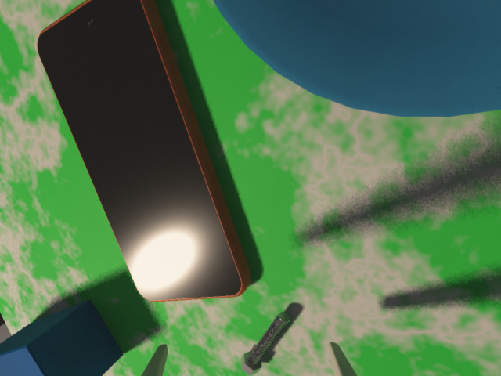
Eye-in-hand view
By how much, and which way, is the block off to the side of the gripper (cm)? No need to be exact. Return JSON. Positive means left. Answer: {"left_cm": 11}
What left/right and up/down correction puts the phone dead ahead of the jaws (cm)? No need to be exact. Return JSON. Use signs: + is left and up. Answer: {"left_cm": 5, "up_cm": 7}
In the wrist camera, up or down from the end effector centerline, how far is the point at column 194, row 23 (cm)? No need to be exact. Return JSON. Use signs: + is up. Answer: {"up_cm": 12}
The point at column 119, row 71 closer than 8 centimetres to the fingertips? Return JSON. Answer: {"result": false}
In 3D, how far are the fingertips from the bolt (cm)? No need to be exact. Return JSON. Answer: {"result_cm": 3}
